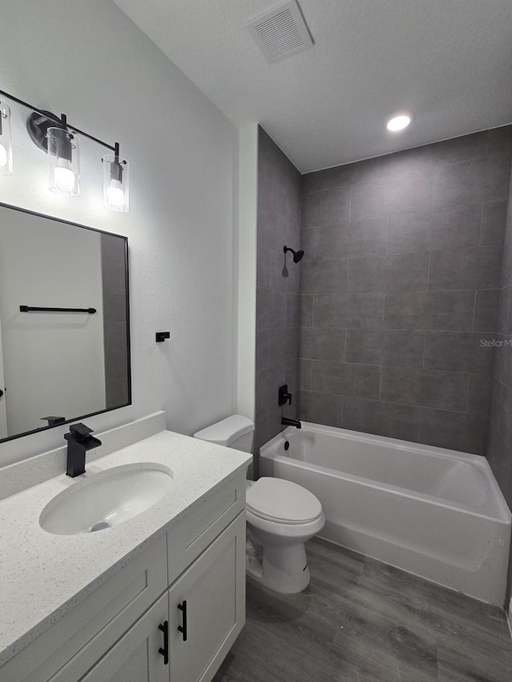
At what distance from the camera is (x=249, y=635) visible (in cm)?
142

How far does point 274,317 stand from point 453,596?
6.43 ft

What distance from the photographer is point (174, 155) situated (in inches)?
62.4

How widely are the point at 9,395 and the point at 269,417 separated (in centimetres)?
172

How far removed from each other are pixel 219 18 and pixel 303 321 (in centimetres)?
201

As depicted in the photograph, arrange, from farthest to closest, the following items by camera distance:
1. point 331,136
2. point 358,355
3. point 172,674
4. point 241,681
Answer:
1. point 358,355
2. point 331,136
3. point 241,681
4. point 172,674

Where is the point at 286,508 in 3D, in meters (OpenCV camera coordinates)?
(0.17, 0.91, 1.65)

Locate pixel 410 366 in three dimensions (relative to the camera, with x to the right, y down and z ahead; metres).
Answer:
(1.22, 0.20, 2.39)

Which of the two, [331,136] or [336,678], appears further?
[331,136]

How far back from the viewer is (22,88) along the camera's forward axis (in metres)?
1.00

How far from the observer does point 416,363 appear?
237cm

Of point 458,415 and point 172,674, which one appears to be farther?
point 458,415

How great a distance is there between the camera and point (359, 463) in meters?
2.48

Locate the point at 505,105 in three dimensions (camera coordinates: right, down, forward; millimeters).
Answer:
(1488, -1402, 1822)

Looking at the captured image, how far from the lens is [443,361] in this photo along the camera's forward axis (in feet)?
7.48

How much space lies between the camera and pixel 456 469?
2.15 m

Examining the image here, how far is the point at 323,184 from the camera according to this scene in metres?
2.64

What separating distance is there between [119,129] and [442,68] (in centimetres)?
162

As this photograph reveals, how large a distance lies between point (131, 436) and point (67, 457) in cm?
29

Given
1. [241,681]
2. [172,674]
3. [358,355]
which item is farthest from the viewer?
[358,355]

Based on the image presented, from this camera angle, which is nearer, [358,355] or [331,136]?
[331,136]

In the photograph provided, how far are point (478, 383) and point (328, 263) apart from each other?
1457 millimetres

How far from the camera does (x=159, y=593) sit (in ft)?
2.86
